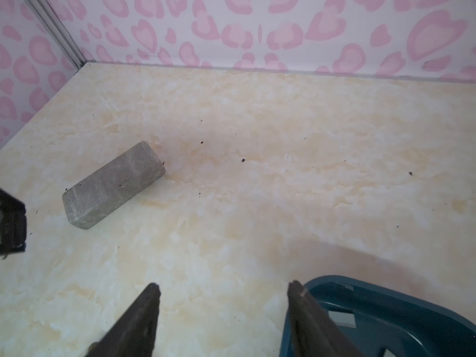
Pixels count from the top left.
The grey speckled block at [114, 184] is on the left or the right of the end effector?

left

How far ahead of the fingertips, along the gripper's axis, is the grey speckled block at [114, 184] (cm)?

22.4

